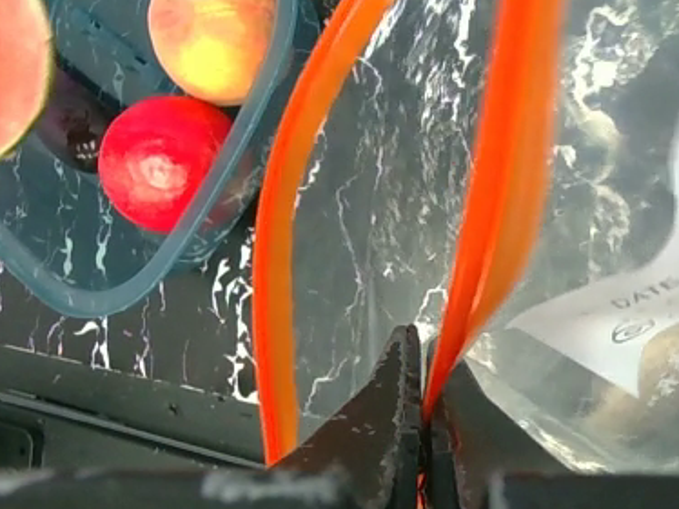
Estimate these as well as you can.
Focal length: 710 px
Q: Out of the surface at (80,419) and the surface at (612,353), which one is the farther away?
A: the surface at (80,419)
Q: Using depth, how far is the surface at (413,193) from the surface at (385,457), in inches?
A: 12.6in
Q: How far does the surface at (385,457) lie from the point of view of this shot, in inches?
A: 3.3in
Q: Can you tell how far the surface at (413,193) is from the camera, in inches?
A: 15.7in
